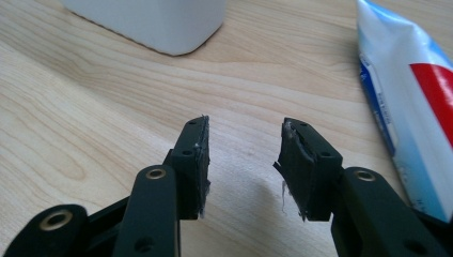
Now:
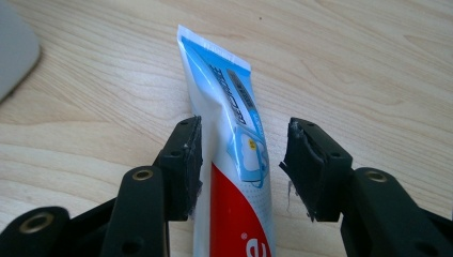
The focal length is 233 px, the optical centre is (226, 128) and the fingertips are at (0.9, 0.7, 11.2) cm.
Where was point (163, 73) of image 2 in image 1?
[316, 38]
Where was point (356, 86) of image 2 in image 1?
out of view
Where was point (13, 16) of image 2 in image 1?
out of view
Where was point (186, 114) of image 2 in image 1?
[343, 63]
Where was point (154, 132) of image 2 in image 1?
[320, 72]
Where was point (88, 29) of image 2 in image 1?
[250, 10]
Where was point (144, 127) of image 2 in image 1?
[312, 69]
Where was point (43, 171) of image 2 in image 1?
[237, 92]
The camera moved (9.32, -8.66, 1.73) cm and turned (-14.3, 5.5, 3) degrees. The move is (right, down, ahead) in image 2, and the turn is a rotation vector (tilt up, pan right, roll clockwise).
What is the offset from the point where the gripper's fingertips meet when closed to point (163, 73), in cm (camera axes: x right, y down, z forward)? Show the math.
Same point in image 1: (316, 38)
Lens distortion: small
Corrected for the turn = (316, 38) rotated by (14.3, -5.5, -3) degrees = (295, -38)
Shift in x = 295 − 163 = 132 px
Pixels from centre = 295 − 226 = 69 px
Depth = (focal length × move right − pixels from centre × move ahead) ÷ shift = (233 × 9.32 − 69 × 1.73) ÷ 132 = (2171.56 − 119.37) ÷ 132 = 2052.19 ÷ 132 = 15.5 cm
Right of the camera = (x − centre x) × depth ÷ focal length = (163 − 226) × 15.5 ÷ 233 = -4.2 cm
Down from the camera = (y − centre y) × depth ÷ focal length = (73 − 128) × 15.5 ÷ 233 = -3.7 cm
From the fingertips = (right, down, depth) − fingertips = (-4.2, -3.7, 15.5) − (0.9, 0.7, 11.2) = (-5.1, -4.4, 4.3) cm
Would the fingertips close on that exact spot? no
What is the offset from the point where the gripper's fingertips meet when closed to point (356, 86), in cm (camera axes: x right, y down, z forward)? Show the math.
Same point in image 1: out of view, so can't triangulate
Estimated depth ≈ 16.4 cm
Right of the camera = (x − centre x) × depth ÷ focal length = (356 − 226) × 16.4 ÷ 233 = 9.2 cm
Down from the camera = (y − centre y) × depth ÷ focal length = (86 − 128) × 16.4 ÷ 233 = -3.0 cm
From the fingertips = (right, down, depth) − fingertips = (9.2, -3.0, 16.4) − (0.9, 0.7, 11.2) = (8.3, -3.7, 5.2) cm
Would the fingertips close on that exact spot? no
